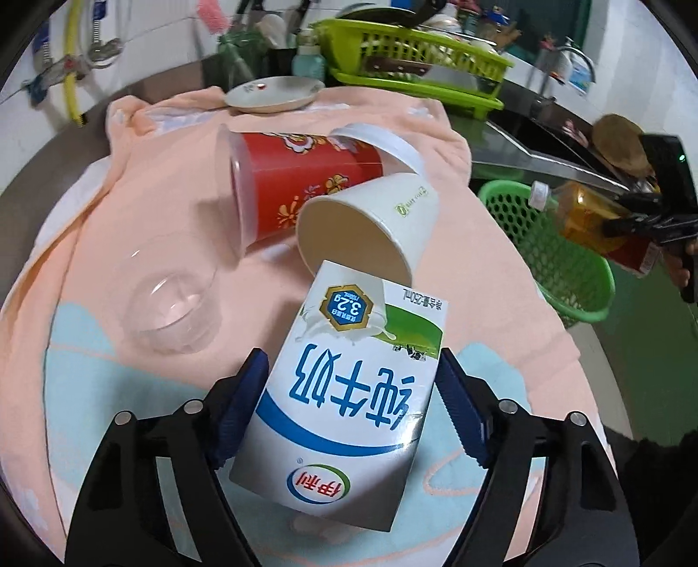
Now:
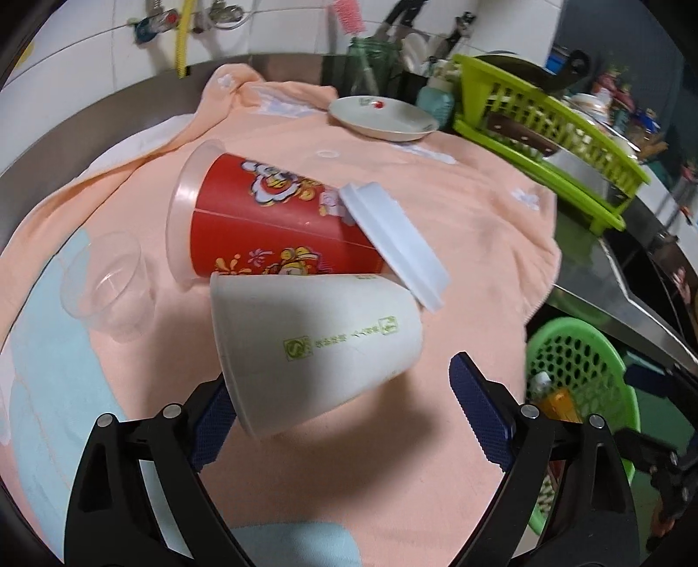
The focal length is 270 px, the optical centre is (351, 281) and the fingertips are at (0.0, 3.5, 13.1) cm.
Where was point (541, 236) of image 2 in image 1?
[447, 132]
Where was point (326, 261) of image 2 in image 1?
[354, 181]
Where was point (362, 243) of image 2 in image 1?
[367, 161]
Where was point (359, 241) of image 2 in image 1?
[365, 161]
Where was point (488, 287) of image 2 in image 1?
[433, 174]
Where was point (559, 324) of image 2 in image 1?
[488, 188]
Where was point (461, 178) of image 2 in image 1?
[368, 115]
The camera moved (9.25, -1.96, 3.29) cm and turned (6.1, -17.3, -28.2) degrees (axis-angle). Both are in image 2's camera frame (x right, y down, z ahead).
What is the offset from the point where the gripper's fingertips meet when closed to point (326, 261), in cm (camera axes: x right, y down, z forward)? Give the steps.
Same point in image 1: (354, 181)
Lens distortion: small
Corrected for the turn = (354, 181) rotated by (-6.1, 17.3, 28.2) degrees = (477, 240)
Shift in x = 477 - 326 = 151 px
Pixels from centre = 477 - 351 = 126 px
Depth = (focal length * move right - pixels from centre * move ahead) / shift = (270 * 9.25 - 126 * 3.29) / 151 = (2497.5 - 414.54) / 151 = 2082.96 / 151 = 13.8 cm
Right of the camera = (x - centre x) * depth / focal length = (326 - 351) * 13.8 / 270 = -1.3 cm
Down from the camera = (y - centre y) * depth / focal length = (261 - 281) * 13.8 / 270 = -1.0 cm
Offset = (right, down, depth) - fingertips = (-1.3, -1.0, 13.8) - (0.0, 3.5, 13.1) = (-1.3, -4.5, 0.7) cm
If I closed now, would that point be between the fingertips? no
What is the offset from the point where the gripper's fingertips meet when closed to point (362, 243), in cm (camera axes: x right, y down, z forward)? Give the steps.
Same point in image 1: (367, 161)
Lens distortion: small
Corrected for the turn = (367, 161) rotated by (-6.1, 17.3, 28.2) degrees = (500, 227)
Shift in x = 500 - 362 = 138 px
Pixels from centre = 500 - 351 = 149 px
Depth = (focal length * move right - pixels from centre * move ahead) / shift = (270 * 9.25 - 149 * 3.29) / 138 = (2497.5 - 490.21) / 138 = 2007.29 / 138 = 14.5 cm
Right of the camera = (x - centre x) * depth / focal length = (362 - 351) * 14.5 / 270 = 0.6 cm
Down from the camera = (y - centre y) * depth / focal length = (243 - 281) * 14.5 / 270 = -2.0 cm
Offset = (right, down, depth) - fingertips = (0.6, -2.0, 14.5) - (0.0, 3.5, 13.1) = (0.6, -5.5, 1.4) cm
If I closed now, would that point be between the fingertips? no
